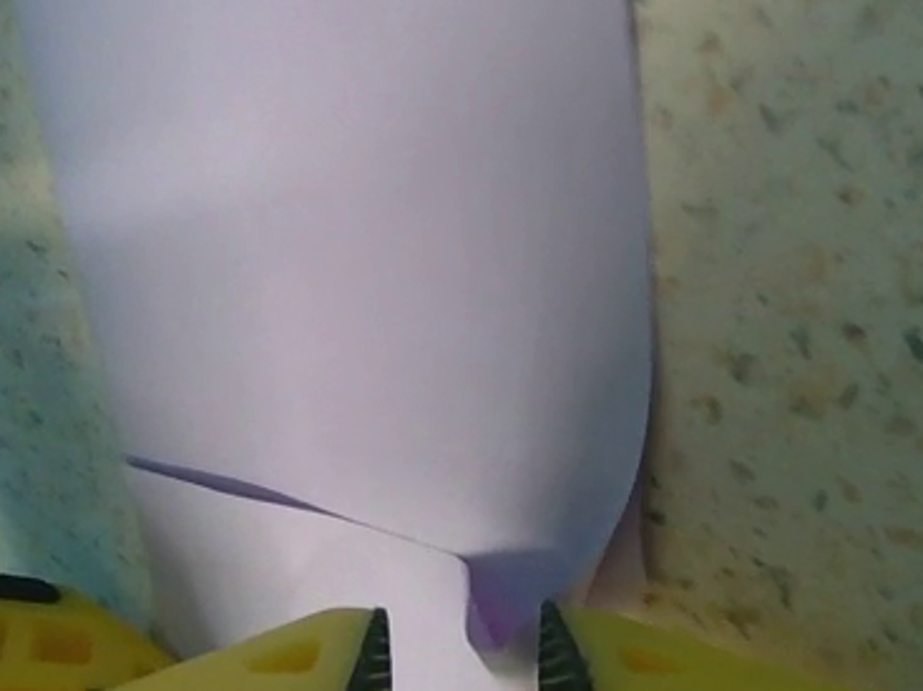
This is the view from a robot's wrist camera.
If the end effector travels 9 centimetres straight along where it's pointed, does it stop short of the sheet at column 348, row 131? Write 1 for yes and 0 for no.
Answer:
0
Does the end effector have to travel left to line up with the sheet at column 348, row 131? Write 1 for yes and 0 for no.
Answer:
1
